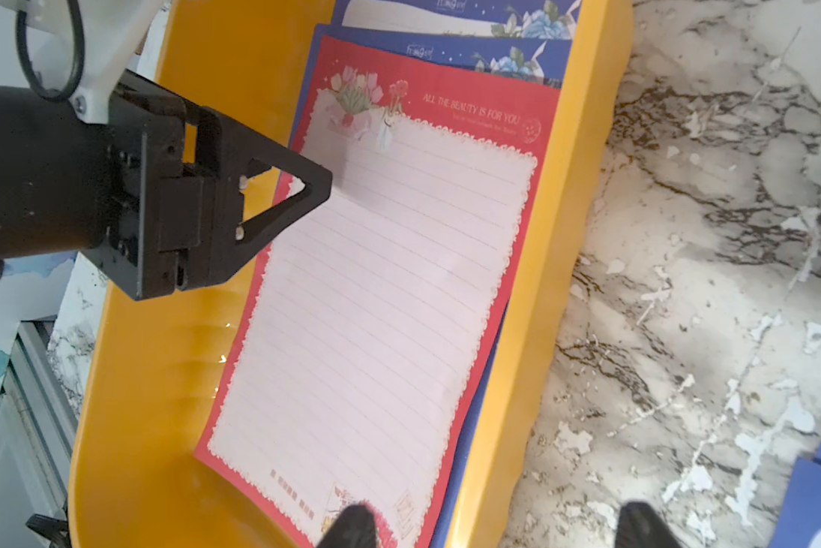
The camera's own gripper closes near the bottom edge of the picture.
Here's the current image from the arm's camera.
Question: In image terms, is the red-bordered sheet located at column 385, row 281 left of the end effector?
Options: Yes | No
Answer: Yes

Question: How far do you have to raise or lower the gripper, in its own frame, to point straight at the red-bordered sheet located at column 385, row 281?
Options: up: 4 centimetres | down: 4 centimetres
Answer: down: 4 centimetres

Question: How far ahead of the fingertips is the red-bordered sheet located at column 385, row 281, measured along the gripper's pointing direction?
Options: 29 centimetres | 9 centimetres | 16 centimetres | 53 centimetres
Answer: 16 centimetres

